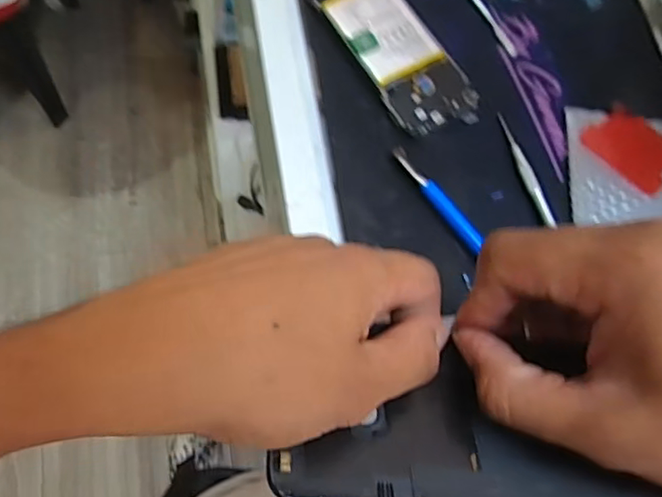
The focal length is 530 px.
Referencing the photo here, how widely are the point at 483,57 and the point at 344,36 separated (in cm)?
11.6

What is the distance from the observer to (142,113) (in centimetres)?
148.0

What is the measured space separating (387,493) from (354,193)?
24.3cm

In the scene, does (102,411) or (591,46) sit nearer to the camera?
(102,411)

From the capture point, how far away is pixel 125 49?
4.748 feet

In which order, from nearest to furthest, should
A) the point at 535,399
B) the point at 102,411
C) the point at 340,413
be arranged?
1. the point at 102,411
2. the point at 340,413
3. the point at 535,399

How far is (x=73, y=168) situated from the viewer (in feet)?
4.583

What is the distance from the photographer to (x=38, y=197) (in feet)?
4.464

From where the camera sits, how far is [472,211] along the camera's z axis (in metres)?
0.427

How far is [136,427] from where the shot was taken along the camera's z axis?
0.512 ft

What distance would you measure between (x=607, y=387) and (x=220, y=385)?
0.128m

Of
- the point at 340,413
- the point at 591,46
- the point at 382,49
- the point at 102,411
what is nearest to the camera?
the point at 102,411

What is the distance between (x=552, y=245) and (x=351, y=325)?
0.080 meters

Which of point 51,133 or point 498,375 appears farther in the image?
point 51,133

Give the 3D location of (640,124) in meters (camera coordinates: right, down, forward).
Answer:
(0.236, -0.100, 0.468)

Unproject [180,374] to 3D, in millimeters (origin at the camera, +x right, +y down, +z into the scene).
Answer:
(-47, 38, 160)

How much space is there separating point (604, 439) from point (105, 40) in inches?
62.25

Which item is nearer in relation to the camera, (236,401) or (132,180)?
(236,401)

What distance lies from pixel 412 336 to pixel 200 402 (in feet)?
0.289

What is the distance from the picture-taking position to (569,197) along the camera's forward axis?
442 millimetres

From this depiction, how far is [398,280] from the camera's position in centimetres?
21.9

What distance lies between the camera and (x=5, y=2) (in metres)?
0.962

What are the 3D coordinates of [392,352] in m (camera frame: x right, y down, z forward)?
(0.020, 0.037, 0.203)
